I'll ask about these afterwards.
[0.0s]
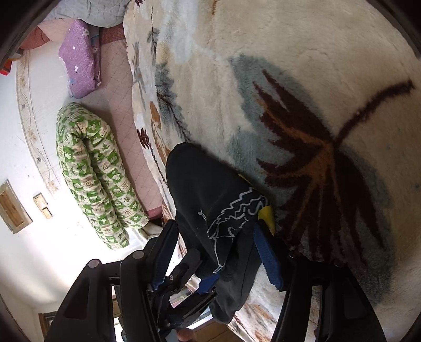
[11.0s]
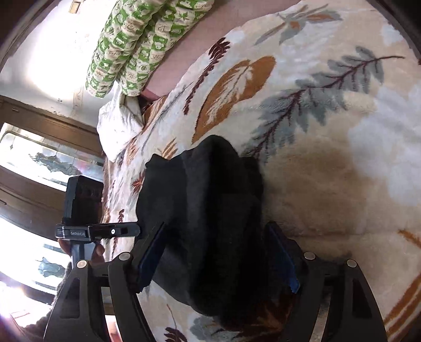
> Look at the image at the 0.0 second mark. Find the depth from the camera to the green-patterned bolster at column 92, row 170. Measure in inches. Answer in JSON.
{"answer_in": 13.4}
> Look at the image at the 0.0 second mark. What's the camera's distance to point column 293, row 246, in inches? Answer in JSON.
{"answer_in": 3.6}
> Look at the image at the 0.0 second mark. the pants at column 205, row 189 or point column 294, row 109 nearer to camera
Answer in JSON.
{"answer": "point column 294, row 109"}
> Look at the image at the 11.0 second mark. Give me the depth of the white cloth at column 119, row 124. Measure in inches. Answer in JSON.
{"answer_in": 20.1}
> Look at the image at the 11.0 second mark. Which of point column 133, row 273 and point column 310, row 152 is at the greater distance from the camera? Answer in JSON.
{"answer": "point column 310, row 152"}
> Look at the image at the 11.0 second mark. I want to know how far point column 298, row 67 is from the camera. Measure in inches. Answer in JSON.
{"answer_in": 4.8}
